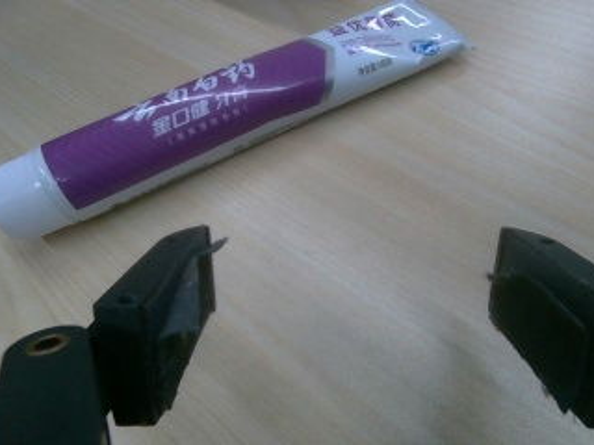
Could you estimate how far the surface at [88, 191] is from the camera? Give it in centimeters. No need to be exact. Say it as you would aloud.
fourteen centimetres
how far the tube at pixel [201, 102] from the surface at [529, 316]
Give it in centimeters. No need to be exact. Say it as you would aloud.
twelve centimetres
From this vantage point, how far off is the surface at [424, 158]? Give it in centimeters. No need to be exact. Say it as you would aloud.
sixteen centimetres
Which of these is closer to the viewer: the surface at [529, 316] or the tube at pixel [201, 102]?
the surface at [529, 316]
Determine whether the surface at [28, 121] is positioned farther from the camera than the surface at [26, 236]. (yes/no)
yes
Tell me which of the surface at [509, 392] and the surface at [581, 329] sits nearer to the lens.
the surface at [581, 329]
